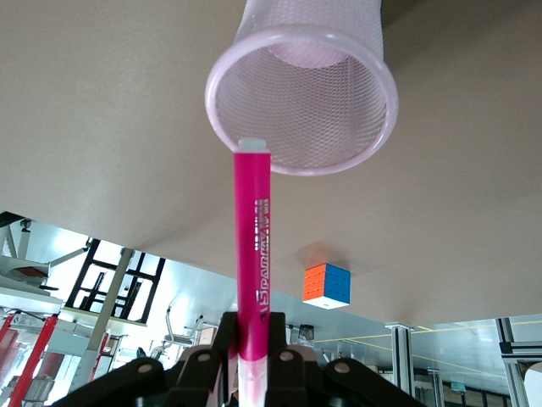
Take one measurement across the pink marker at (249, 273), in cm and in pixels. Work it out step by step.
True size ≈ 1.3 cm
Edges: (236, 273), (269, 273)
Apparent size = 269 - 236 = 33 px
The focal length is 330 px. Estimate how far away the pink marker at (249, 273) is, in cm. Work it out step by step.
Distance = focal length * true size / apparent size = 330 * 1.3 / 33 = 13.0 cm
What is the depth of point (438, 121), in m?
0.262
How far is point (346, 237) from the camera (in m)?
0.468
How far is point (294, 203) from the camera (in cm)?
40.2
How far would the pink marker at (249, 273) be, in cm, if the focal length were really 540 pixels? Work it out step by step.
Distance = focal length * true size / apparent size = 540 * 1.3 / 33 = 21.3 cm
